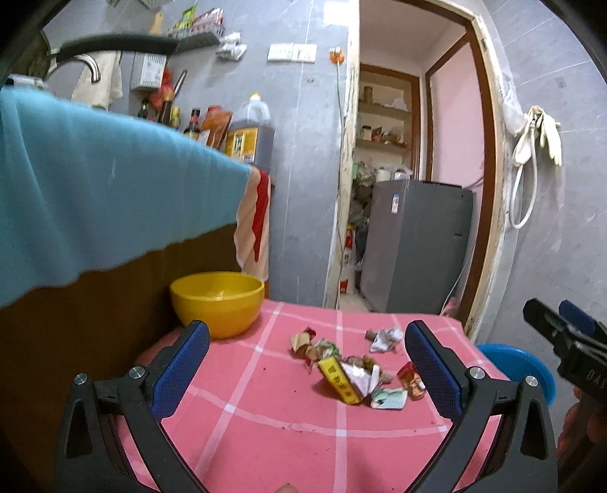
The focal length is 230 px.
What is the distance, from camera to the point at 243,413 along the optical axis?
6.77 inches

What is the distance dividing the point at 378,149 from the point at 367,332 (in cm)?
196.6

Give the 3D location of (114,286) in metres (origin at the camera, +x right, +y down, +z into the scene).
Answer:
(-0.157, 0.025, 0.143)

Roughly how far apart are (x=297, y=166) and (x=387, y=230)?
2.432ft

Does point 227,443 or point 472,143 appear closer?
point 227,443

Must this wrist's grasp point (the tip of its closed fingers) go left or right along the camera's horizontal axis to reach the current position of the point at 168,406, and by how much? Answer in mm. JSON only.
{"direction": "left", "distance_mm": 48}

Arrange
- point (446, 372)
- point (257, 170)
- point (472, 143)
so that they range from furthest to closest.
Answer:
point (472, 143) > point (257, 170) > point (446, 372)

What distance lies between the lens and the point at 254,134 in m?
0.522

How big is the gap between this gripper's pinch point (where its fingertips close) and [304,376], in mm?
151

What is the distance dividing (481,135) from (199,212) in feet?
4.904

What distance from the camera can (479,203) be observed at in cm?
101.7

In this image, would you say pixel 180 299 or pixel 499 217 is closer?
pixel 180 299

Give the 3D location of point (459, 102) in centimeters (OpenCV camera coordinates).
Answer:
(108.1, -106.6, 109.2)

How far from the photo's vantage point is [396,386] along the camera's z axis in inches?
8.97

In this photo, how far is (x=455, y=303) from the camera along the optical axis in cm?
111.1

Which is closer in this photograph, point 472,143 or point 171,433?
point 171,433

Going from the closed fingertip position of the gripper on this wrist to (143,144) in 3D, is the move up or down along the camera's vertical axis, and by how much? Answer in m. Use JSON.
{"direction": "up", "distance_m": 0.113}

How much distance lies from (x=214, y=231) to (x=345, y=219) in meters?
0.484

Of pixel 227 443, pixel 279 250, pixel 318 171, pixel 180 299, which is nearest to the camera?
pixel 227 443

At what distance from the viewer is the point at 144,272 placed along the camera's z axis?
0.192 metres

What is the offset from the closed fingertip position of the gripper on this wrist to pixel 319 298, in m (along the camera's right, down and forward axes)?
(0.052, 0.116, 0.677)

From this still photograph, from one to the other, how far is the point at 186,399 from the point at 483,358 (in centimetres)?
38.1

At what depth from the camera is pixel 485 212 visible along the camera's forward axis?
0.796m

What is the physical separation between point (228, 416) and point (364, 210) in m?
1.623

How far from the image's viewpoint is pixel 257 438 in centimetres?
14.9

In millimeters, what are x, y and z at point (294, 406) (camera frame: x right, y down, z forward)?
(-10, 148, 192)

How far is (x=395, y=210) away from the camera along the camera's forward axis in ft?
3.767
